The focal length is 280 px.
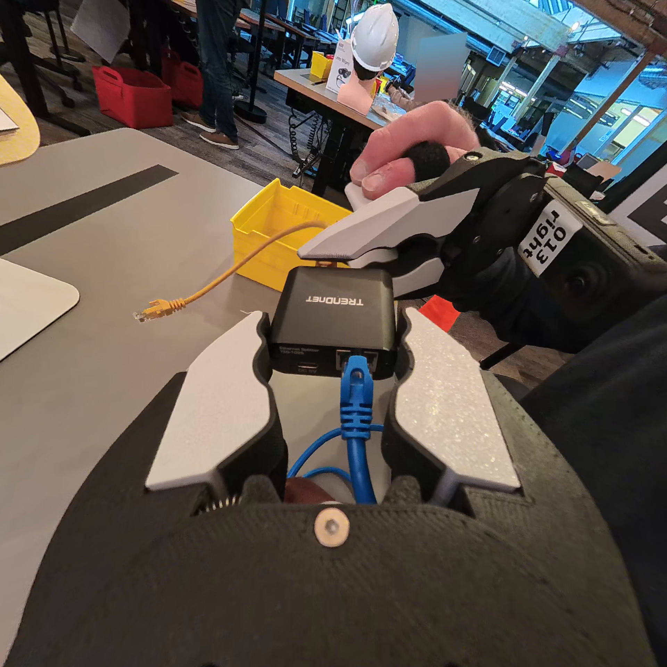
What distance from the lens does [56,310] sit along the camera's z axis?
1.118 ft

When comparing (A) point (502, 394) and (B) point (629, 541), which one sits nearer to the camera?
(A) point (502, 394)

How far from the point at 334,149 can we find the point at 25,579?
1.929 metres

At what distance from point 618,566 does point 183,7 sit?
11.265 ft

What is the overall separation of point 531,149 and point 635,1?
2.724 m

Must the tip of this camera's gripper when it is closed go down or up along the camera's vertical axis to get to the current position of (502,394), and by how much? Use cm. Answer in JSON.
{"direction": "down", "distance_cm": 2.8}

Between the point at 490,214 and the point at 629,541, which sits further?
the point at 629,541

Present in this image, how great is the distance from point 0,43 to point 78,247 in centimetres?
285.5

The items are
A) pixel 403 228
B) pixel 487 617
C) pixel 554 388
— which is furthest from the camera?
pixel 554 388

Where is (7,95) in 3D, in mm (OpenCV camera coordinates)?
(-313, -229, 269)

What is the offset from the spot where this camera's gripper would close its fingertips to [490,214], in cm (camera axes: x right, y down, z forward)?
(9.2, -6.0, 2.3)

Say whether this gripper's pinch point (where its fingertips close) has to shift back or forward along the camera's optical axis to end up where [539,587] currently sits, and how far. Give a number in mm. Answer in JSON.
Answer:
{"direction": "back", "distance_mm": 101}

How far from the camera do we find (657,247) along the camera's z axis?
0.316 m

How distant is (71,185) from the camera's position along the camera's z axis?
19.41 inches

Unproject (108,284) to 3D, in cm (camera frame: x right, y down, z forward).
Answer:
(-31.5, -6.8, 39.2)

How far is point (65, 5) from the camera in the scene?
3.431m

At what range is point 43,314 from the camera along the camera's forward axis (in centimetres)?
33.2

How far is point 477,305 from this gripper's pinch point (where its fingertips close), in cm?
27.1

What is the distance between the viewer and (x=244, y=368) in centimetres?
9.0

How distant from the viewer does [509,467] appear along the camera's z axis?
0.062 meters

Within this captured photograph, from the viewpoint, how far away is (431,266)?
184 millimetres

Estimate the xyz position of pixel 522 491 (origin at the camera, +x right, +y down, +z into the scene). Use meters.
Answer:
(0.039, 0.033, 0.058)

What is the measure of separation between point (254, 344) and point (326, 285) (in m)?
0.044

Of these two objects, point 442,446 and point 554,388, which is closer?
point 442,446

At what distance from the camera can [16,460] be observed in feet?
0.812

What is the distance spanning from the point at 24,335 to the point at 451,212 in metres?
0.443

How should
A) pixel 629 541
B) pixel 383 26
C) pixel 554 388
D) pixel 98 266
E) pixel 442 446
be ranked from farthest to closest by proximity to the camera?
pixel 383 26 > pixel 98 266 > pixel 554 388 > pixel 629 541 > pixel 442 446
